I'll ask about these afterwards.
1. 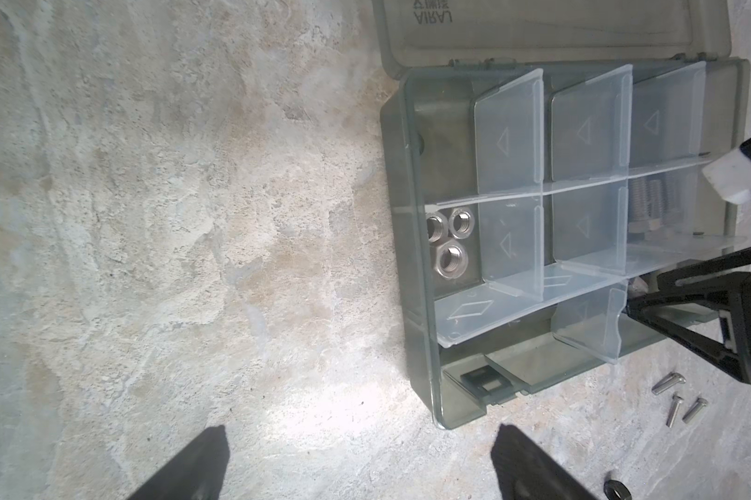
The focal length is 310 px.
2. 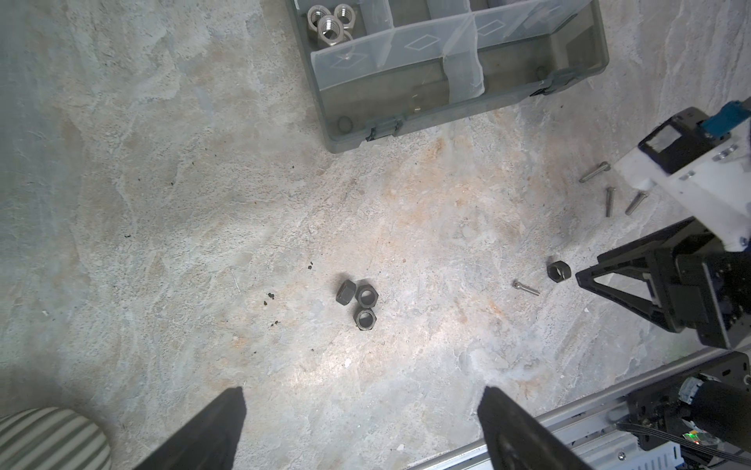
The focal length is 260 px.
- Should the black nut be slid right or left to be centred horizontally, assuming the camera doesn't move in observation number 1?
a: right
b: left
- b
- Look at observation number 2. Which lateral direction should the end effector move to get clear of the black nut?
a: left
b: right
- a
